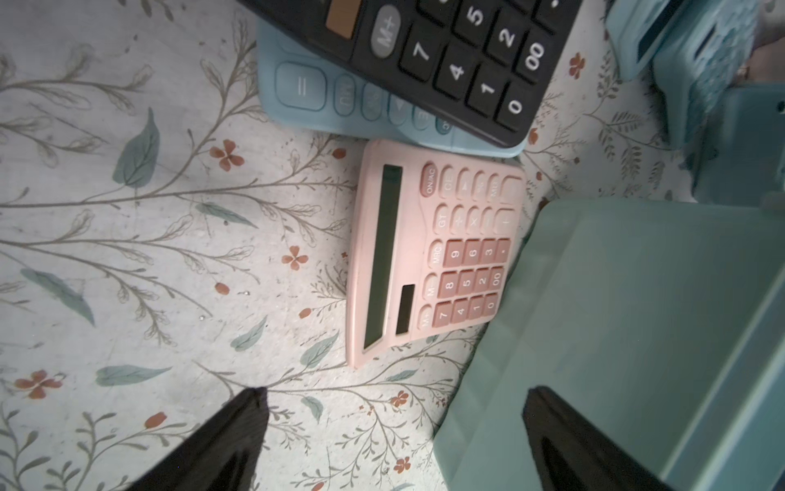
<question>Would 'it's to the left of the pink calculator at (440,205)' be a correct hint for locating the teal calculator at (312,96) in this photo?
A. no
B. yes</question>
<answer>B</answer>
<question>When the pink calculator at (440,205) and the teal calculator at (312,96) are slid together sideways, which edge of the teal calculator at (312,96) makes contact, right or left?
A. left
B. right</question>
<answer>B</answer>
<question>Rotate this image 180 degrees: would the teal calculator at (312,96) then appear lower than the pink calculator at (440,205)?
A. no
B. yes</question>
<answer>B</answer>
